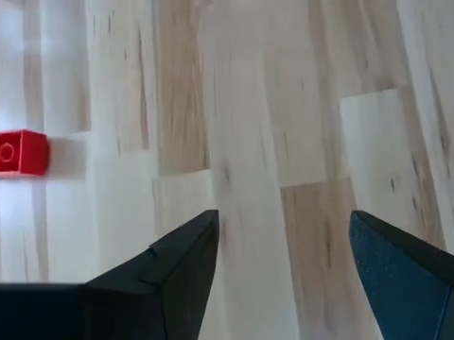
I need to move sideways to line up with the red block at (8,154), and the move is 194 mm to the left.
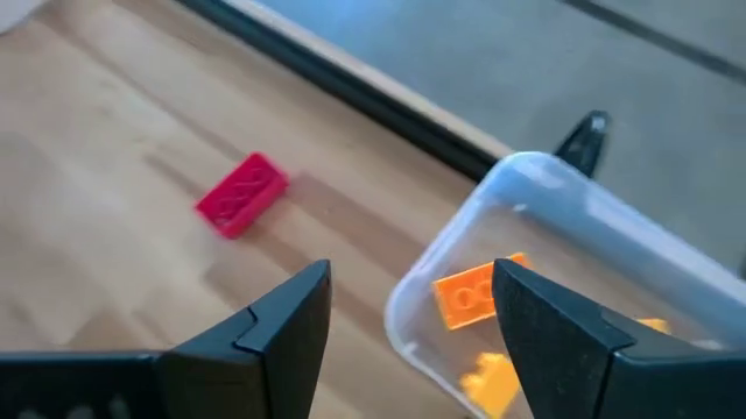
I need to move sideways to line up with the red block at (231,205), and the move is 124 mm to the left.
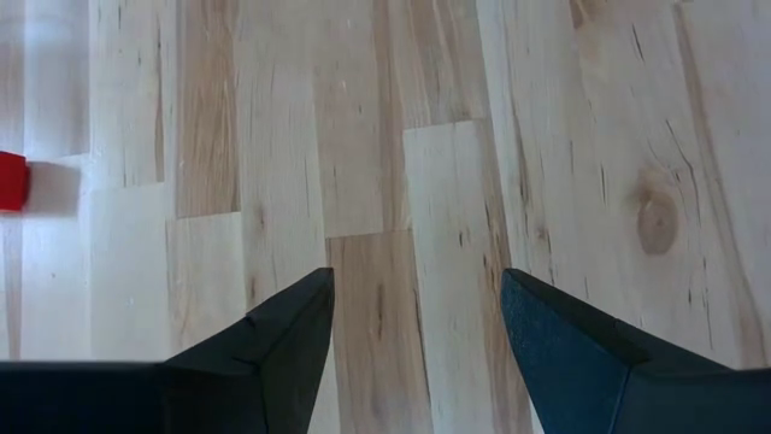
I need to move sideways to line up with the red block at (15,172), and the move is 218 mm to the left.
